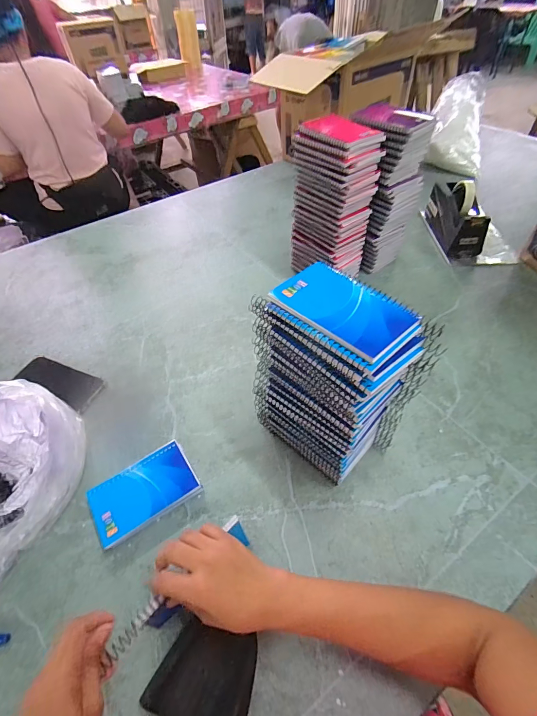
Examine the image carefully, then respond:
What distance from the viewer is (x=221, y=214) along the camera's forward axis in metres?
1.001

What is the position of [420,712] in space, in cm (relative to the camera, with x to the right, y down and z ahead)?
(14.7, 34.3, 32.3)

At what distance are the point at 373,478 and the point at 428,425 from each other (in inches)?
5.05

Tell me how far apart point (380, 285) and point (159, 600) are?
68.3 centimetres

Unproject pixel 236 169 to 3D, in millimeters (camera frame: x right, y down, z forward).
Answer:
(-231, -1352, 2390)

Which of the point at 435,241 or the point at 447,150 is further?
the point at 447,150

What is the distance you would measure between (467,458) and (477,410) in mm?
89

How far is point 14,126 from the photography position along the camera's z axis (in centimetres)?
126.8

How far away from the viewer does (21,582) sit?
415 millimetres

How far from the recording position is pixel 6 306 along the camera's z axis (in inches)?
30.79

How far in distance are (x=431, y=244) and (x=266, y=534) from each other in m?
0.783

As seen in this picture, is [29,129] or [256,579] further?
[29,129]

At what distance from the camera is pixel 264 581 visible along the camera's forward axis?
315 mm

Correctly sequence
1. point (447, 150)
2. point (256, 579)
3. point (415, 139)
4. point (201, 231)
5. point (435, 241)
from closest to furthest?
point (256, 579), point (415, 139), point (435, 241), point (201, 231), point (447, 150)

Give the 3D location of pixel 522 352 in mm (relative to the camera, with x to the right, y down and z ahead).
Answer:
(455, -9, 600)

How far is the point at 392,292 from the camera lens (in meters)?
0.728

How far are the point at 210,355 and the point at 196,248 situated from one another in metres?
0.388

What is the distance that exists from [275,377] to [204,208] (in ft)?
2.710

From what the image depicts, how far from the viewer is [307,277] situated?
1.187 feet

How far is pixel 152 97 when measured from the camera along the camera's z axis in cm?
187.8

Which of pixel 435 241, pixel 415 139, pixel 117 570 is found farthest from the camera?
pixel 435 241

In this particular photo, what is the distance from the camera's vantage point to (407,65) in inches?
40.77
